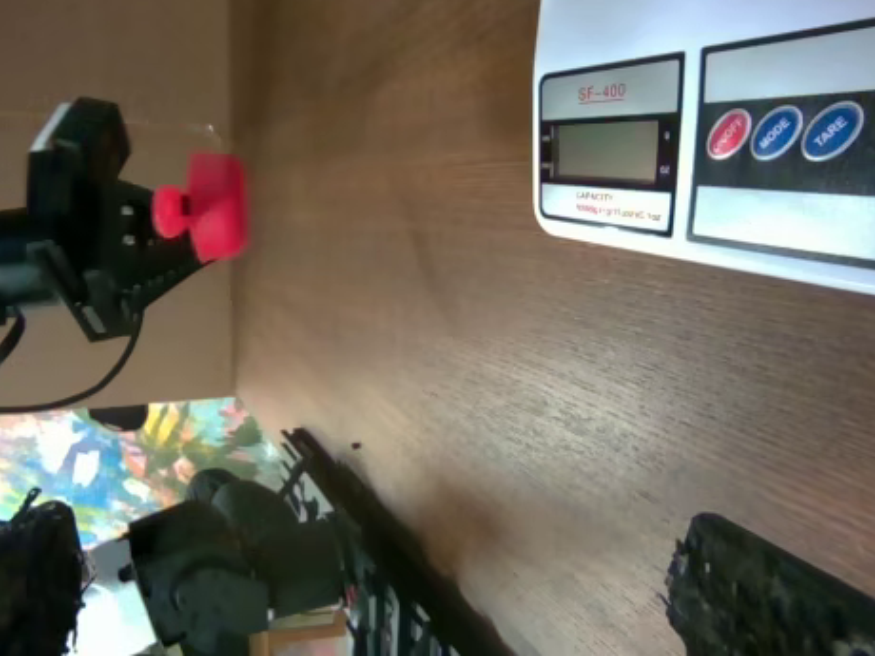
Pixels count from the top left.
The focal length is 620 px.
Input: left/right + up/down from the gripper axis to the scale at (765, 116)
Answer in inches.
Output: To center the scale at (765, 116) on the tool axis, the gripper moves 4.0 inches right and 2.0 inches up.
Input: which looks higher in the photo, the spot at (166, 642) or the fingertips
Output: The fingertips are higher in the photo.
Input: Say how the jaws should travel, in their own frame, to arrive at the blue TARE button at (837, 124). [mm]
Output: Go 109 millimeters right, 51 millimeters up and 83 millimeters forward.
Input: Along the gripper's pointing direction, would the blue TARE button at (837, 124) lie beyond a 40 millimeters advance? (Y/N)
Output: Y.
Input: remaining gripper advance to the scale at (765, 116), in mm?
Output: Around 100 millimeters to go.
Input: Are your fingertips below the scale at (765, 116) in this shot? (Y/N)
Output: Y.
